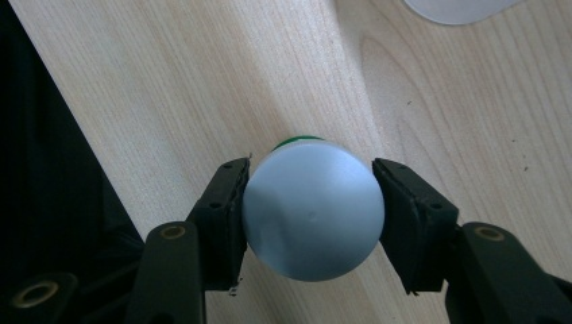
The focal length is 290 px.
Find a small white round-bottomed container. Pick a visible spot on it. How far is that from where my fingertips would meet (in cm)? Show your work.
Where the fingertips would meet: pixel (308, 178), depth: about 11.2 cm
Small white round-bottomed container: pixel (312, 209), depth: about 7.8 cm
Forward = object depth - fingertip depth = 7.8 - 11.2 = -3.4 cm
Right of the fingertips: about -0.2 cm
Down from the fingertips: about 0.6 cm
Straight-line distance = sqrt(forward^2 + right^2 + down^2) = sqrt((-3.4)^2 + (-0.2)^2 + 0.6^2) = 3.5 cm
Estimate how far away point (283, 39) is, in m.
0.126
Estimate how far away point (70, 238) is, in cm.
22.4
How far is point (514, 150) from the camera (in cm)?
12.9
